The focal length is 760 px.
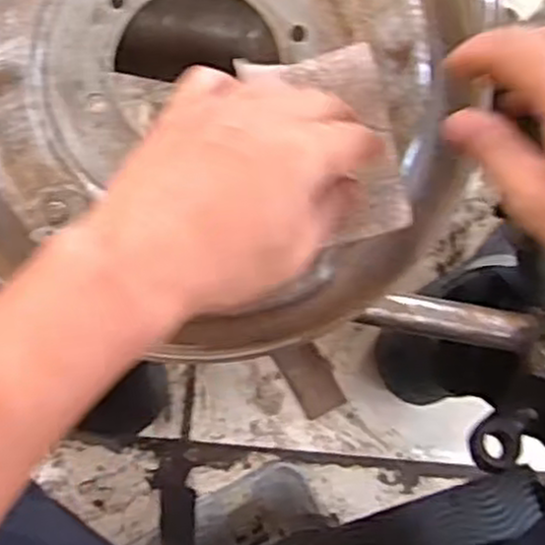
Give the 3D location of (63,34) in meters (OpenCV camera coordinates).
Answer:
(-0.112, -0.128, 0.397)

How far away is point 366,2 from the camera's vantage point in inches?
15.83

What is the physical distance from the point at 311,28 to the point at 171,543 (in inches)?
11.90

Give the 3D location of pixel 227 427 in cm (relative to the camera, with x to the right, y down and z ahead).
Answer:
(-4.6, 15.4, 76.2)

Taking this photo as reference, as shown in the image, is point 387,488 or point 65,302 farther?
point 387,488

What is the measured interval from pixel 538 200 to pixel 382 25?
14.5cm

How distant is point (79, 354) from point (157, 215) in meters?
0.058

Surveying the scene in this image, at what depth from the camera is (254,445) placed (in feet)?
2.506

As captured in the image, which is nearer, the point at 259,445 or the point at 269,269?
the point at 269,269

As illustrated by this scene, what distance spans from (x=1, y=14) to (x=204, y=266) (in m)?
0.212

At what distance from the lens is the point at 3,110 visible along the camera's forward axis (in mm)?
390

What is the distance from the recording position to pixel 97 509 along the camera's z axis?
2.452 feet

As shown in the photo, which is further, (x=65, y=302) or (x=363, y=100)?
(x=363, y=100)

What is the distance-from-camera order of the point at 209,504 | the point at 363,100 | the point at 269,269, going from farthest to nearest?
the point at 209,504
the point at 363,100
the point at 269,269

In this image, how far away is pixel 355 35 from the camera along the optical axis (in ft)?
1.321

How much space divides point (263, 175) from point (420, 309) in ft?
0.590

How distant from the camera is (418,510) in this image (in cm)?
55.1

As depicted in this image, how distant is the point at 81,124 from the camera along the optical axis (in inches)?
15.58

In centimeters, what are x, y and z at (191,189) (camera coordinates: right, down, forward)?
(-3.1, -3.1, 28.1)

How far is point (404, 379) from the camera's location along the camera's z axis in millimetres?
713

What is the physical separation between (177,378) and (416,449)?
248 mm

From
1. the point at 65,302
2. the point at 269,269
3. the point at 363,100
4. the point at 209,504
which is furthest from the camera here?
the point at 209,504

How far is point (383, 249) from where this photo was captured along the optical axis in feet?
1.335
